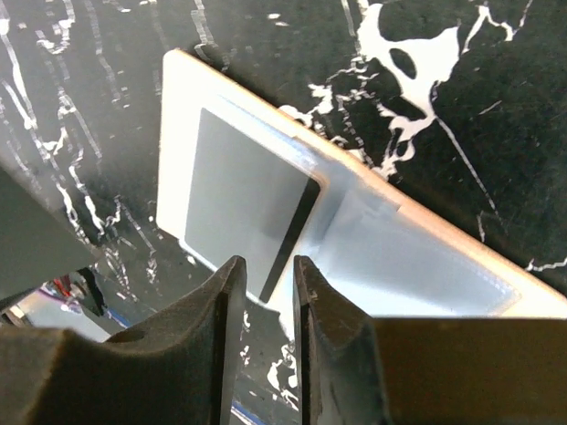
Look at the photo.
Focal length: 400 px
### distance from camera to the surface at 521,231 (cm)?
11.3

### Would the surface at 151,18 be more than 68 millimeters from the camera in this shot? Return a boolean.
True

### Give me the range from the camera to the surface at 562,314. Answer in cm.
11.6

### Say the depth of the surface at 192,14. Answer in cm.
13.9

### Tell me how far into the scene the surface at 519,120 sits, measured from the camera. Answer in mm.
98

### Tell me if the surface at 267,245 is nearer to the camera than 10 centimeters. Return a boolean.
False

